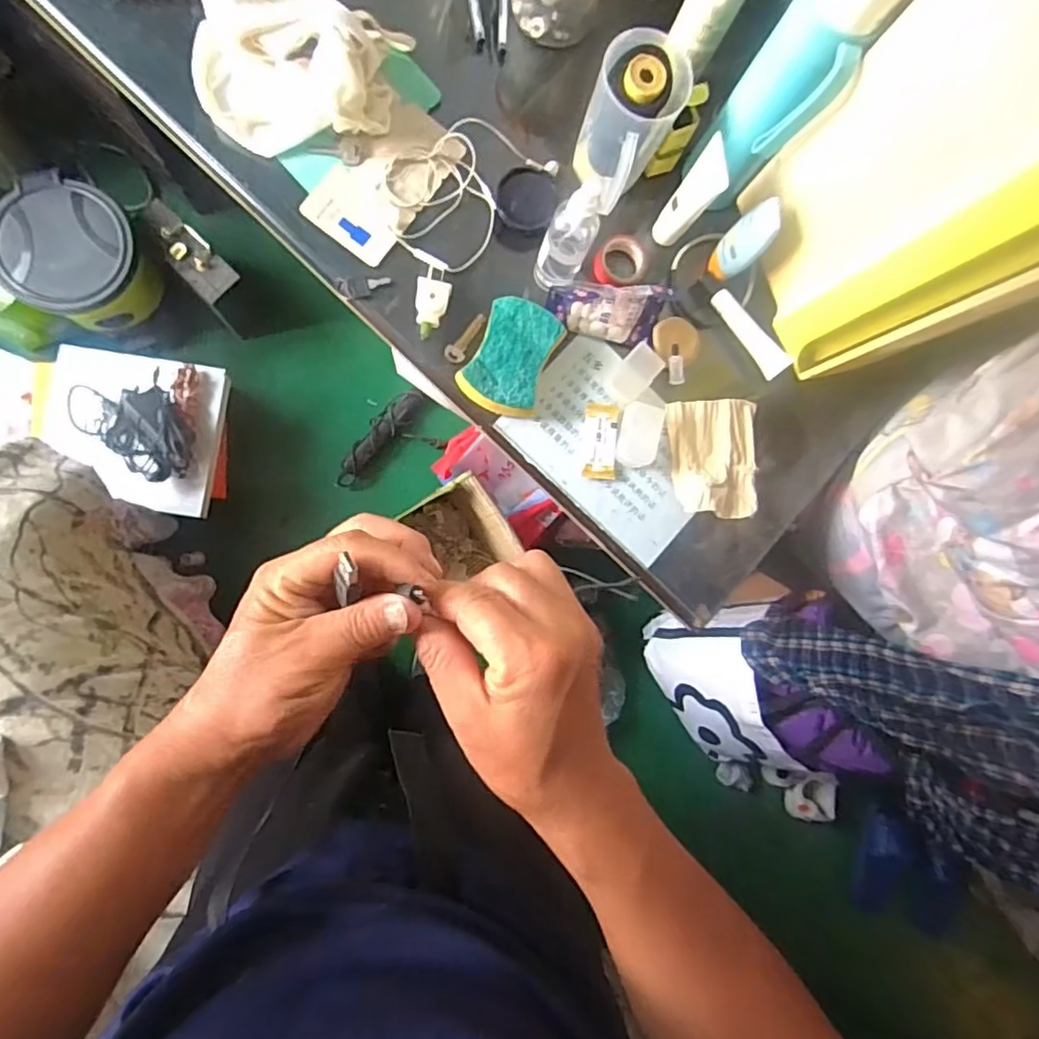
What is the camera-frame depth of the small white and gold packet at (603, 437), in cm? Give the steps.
Opposite edges: (603, 403), (599, 480)
Physical size across the view ≈ 7.6 cm
Size in pixels = √((603 - 599)² + (480 - 403)²) = 77 px
Focal length ≈ 600 px
Depth = focal length × physical size / size in pixels = 600 × 7.6 / 77 = 59.2 cm
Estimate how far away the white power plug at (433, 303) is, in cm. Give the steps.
Opposite edges: (432, 266), (424, 340)
Physical size across the view ≈ 7.1 cm
Size in pixels = √((432 - 424)² + (340 - 266)²) = 74 px
Depth = focal length × physical size / size in pixels = 600 × 7.1 / 74 = 57.6 cm
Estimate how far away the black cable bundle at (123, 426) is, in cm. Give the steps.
Opposite edges: (72, 426), (191, 426)
Physical size across the view ≈ 20.8 cm
Size in pixels = 191 - 72 = 119 px
Depth = focal length × physical size / size in pixels = 600 × 20.8 / 119 = 104.9 cm
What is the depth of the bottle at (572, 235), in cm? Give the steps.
Opposite edges: (595, 179), (546, 291)
Physical size across the view ≈ 10.7 cm
Size in pixels = √((595 - 546)² + (291 - 179)²) = 122 px
Depth = focal length × physical size / size in pixels = 600 × 10.7 / 122 = 52.6 cm
